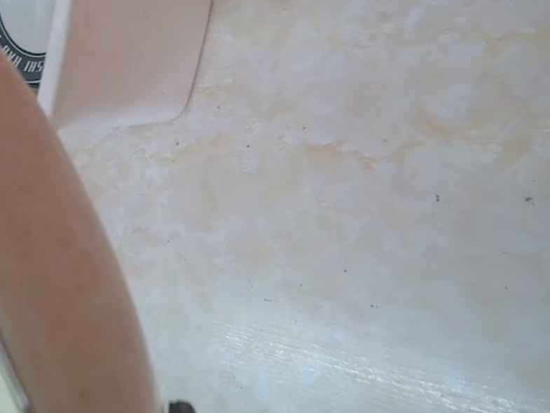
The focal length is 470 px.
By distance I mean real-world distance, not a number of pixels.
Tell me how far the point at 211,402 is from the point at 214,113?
0.235 m

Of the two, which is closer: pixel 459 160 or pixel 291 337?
pixel 459 160

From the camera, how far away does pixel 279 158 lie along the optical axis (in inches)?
14.79

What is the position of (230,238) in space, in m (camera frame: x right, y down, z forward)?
(-0.039, 0.024, 0.401)

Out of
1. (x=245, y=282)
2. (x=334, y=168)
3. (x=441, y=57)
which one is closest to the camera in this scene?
(x=441, y=57)

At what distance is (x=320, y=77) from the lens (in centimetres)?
35.7

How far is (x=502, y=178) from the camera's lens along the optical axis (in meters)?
0.328

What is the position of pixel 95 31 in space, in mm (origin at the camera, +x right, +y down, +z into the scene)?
(-97, -90, 238)

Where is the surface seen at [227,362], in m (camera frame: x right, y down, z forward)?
(-0.044, 0.123, 0.416)

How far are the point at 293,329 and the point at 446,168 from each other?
15.4cm

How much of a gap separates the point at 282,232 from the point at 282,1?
0.165m

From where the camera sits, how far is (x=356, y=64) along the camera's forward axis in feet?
1.139

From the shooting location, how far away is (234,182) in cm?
39.3

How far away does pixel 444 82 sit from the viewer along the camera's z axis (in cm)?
33.1

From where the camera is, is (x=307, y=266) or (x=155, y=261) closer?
(x=307, y=266)

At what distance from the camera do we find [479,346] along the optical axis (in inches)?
13.62

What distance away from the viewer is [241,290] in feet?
1.321

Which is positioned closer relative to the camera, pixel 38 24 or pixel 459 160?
pixel 459 160

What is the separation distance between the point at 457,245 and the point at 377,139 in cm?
7.8

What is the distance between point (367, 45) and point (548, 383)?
0.708ft

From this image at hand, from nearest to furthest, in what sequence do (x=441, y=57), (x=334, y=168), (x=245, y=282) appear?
(x=441, y=57)
(x=334, y=168)
(x=245, y=282)

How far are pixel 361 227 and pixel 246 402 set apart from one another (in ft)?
0.559

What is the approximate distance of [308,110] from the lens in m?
0.363
